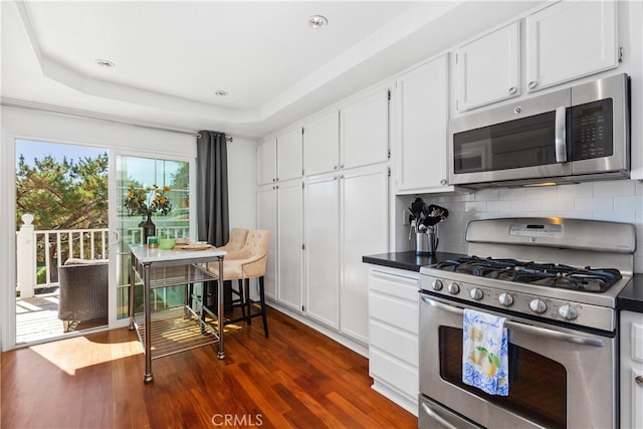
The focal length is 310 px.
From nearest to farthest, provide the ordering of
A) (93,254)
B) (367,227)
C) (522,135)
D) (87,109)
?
1. (522,135)
2. (367,227)
3. (87,109)
4. (93,254)

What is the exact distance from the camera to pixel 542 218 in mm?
1869

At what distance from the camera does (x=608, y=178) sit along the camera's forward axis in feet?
5.17

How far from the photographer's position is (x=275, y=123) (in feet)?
12.0

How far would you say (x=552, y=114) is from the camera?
157 cm

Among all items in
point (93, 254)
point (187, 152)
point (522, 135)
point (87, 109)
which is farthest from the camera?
point (93, 254)

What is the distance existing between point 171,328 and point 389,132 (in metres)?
3.02

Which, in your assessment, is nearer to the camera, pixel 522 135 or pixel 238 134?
pixel 522 135

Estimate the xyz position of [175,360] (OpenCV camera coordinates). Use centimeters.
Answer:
(-127, 127, 269)

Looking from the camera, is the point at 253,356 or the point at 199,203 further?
the point at 199,203

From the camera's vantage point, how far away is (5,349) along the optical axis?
289 cm

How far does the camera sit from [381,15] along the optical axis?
6.40 ft

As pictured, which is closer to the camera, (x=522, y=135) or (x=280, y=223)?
(x=522, y=135)

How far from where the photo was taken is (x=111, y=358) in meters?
2.73

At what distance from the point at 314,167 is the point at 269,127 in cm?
99

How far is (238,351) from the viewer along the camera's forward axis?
9.25ft

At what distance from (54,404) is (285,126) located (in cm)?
321

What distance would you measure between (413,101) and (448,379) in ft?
6.02

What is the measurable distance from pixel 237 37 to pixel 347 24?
0.78 metres

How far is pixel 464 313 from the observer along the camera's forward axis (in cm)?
155

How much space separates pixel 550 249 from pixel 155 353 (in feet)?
10.4

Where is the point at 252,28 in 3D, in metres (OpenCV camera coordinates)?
(-0.46, -1.25, 2.08)

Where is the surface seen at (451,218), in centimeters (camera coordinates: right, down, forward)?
(102, 3, 241)
